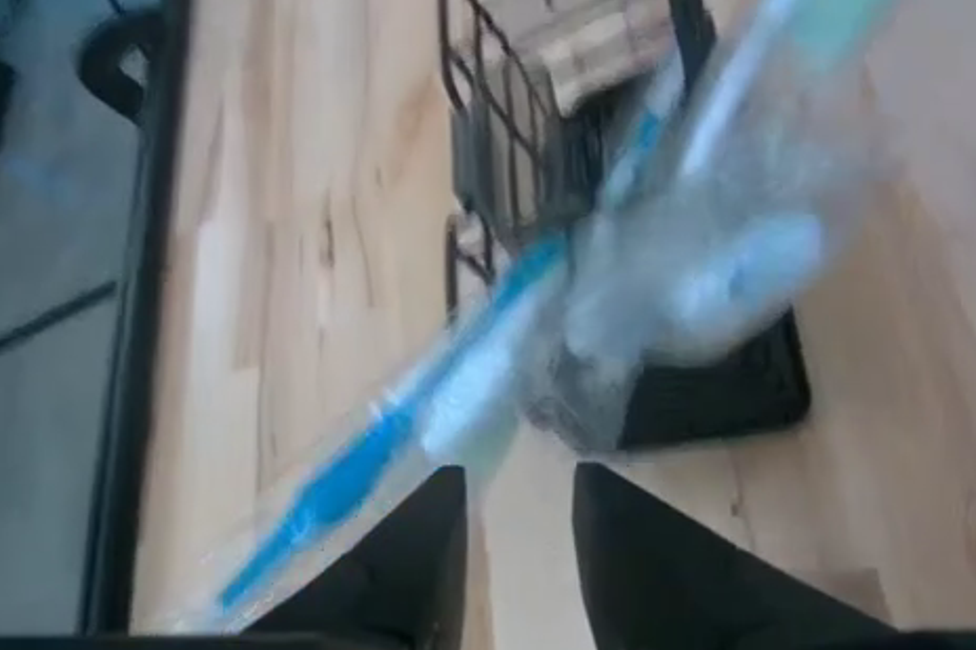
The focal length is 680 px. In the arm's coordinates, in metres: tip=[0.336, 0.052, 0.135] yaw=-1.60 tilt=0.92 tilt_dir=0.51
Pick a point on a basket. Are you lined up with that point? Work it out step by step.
Basket: pixel (550, 45)
Spot straight below the gripper: (745, 568)
Offset right in the picture ≈ -0.049 m
Offset up in the picture ≈ 0.247 m
Picture right, in the arm's axes = (cos(yaw), sin(yaw)) = (cos(-1.60), sin(-1.60)) = (-0.029, -1.000)
Picture up, in the arm's axes = (-sin(yaw), cos(yaw)) = (1.000, -0.029)
Move = offset right · picture right + offset up · picture up = -0.049 · (-0.029, -1.000) + 0.247 · (1.000, -0.029) = (0.248, 0.042) m
Target = tip + move = (0.336, 0.052) + (0.248, 0.042) = (0.584, 0.094) m
Distance to move = √(0.248² + 0.042²) = 0.252 m
Lined up (within 0.02 m)? 0.252 ≥ 0.02, so no
